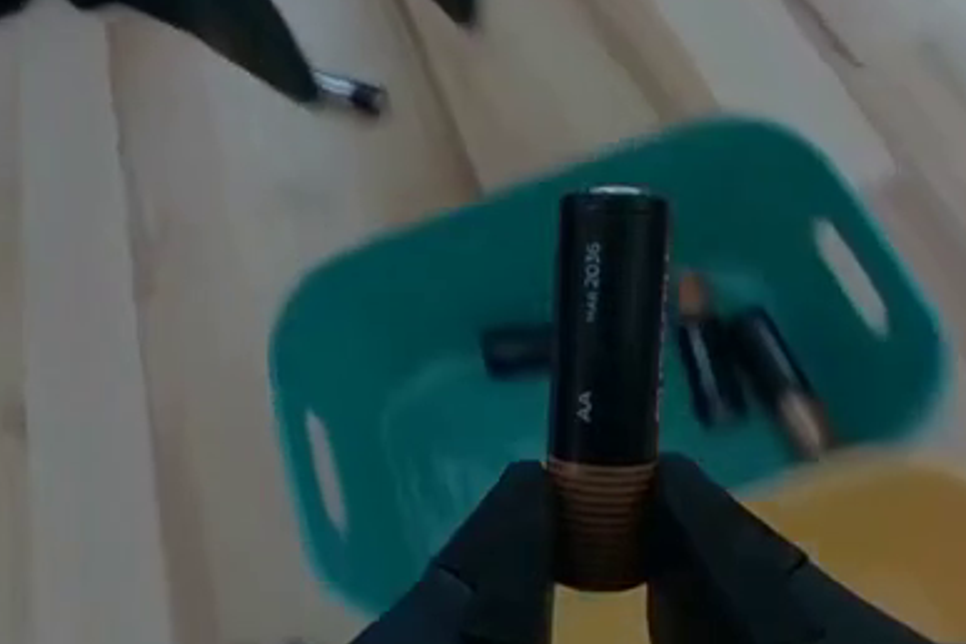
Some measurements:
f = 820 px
Q: will need to grip the Duracell battery seen at x=612, y=260, how wide is it
A: Roughly 1.3 centimeters
Q: Along whichever side is longest, how long is the Duracell battery seen at x=612, y=260?
A: Roughly 4.8 centimeters
Q: The Duracell battery seen at x=612, y=260 and the yellow tray seen at x=907, y=530: which one is nearer to the camera?
A: The Duracell battery
Q: How far away does the teal tray seen at x=403, y=428 sit from the point where this was shot?
A: Roughly 26.0 centimeters
